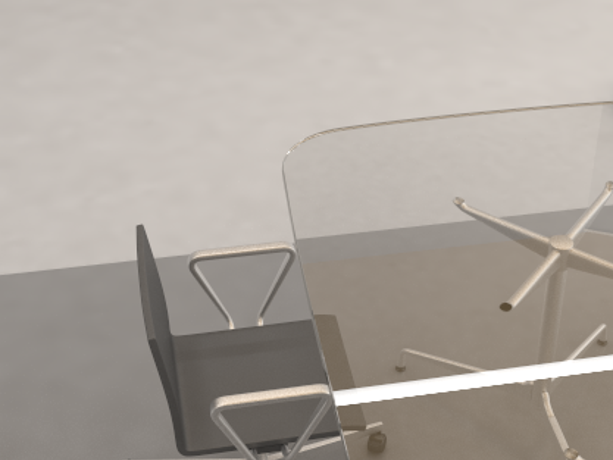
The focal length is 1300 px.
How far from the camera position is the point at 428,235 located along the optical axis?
3.34m

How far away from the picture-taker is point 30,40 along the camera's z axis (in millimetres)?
5589

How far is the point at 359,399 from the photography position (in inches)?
114

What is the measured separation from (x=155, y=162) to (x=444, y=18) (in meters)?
1.63

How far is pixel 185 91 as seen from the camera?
17.3 ft

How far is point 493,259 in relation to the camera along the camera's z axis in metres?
3.27

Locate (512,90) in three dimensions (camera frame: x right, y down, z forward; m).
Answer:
(0.84, -0.57, 5.28)

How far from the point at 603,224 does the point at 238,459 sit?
45.3 inches

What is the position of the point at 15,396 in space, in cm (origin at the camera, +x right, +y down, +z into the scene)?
(-85, 48, 391)

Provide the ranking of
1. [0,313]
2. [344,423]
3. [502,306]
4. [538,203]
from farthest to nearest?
[0,313]
[538,203]
[502,306]
[344,423]

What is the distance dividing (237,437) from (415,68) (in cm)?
268

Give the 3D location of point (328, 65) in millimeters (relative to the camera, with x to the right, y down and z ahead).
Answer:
(93, -691, 5433)

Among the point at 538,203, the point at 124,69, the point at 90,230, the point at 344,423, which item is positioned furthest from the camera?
the point at 124,69

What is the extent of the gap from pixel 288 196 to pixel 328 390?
648 mm

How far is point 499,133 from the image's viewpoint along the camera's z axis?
146 inches

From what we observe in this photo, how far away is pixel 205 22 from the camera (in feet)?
18.8

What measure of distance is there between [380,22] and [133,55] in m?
1.10

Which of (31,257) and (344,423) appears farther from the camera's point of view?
(31,257)

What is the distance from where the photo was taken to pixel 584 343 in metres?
3.03

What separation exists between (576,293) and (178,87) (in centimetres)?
253

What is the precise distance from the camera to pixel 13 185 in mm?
4749

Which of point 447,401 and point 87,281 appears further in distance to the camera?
point 87,281

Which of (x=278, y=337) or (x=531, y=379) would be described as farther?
(x=278, y=337)
